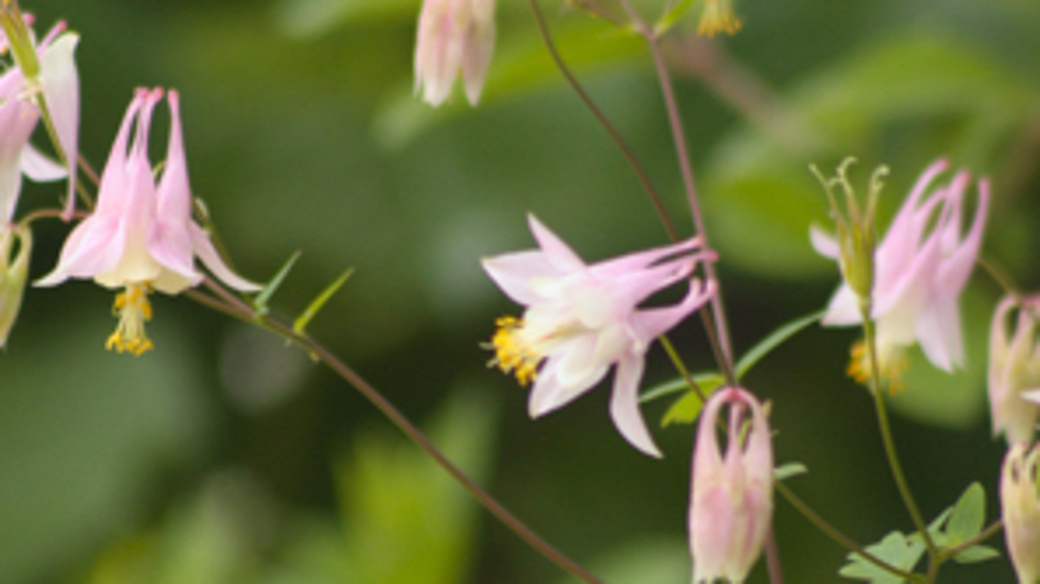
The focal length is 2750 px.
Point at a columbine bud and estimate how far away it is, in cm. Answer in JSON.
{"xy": [730, 487], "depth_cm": 37.8}
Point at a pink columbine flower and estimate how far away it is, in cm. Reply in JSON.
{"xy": [141, 229], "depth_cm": 38.8}
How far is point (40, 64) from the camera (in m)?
0.398
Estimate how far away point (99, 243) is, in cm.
38.9
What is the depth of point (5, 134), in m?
0.401
